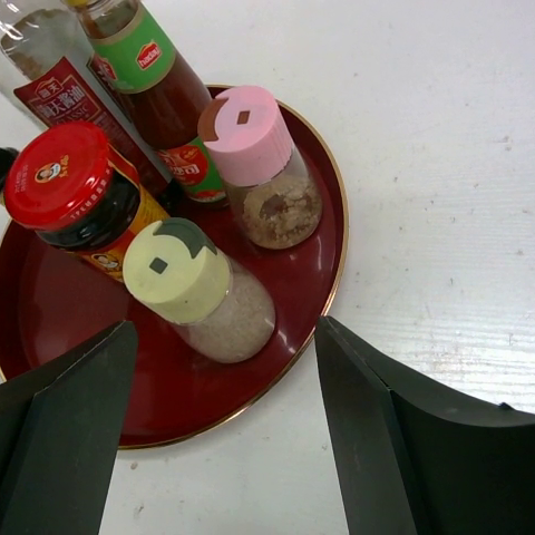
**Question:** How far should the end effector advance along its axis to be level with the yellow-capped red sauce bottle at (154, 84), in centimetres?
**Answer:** Approx. 15.5 centimetres.

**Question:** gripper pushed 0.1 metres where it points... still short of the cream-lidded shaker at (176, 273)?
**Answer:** no

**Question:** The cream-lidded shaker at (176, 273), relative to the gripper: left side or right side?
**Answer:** Left, that's it.

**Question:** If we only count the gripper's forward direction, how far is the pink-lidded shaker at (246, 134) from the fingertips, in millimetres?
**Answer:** About 124 millimetres, forward only.

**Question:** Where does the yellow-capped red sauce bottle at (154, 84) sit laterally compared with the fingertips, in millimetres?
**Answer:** It comes to 41 millimetres to the left.

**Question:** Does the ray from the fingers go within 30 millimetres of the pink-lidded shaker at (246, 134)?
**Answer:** yes

